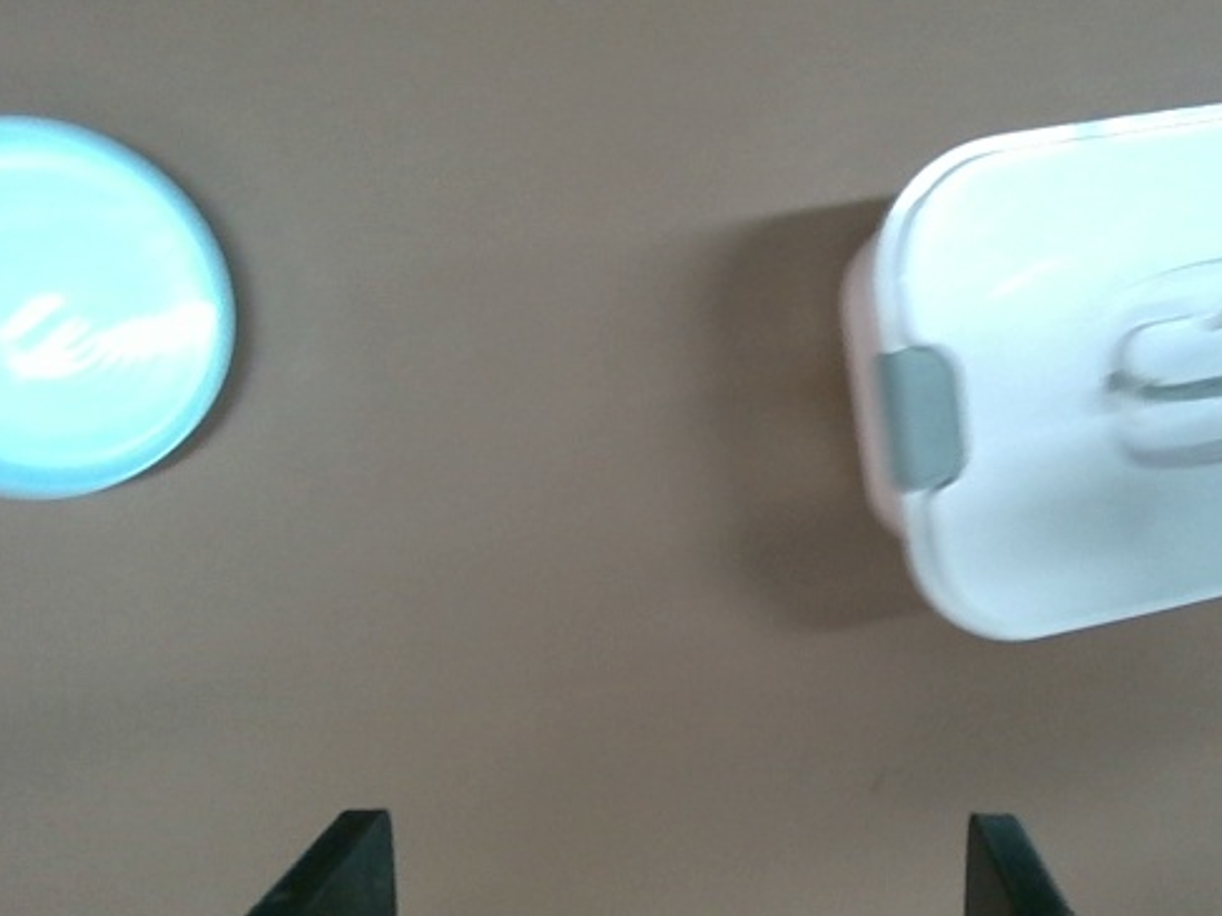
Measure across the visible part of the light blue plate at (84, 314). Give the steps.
Actual span ≈ 18.2 cm
Edge pixels: (82, 131), (82, 493)
Apparent span = 493 − 131 = 362 px
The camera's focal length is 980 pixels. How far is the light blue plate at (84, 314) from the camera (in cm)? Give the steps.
Depth = focal length × actual span ÷ apparent span = 980 × 18.2 ÷ 362 = 49.3 cm
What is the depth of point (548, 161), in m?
0.539
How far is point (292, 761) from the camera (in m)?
0.562
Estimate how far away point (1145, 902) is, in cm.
69.8
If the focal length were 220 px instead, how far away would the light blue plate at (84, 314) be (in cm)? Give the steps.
Depth = focal length × actual span ÷ apparent span = 220 × 18.2 ÷ 362 = 11.1 cm
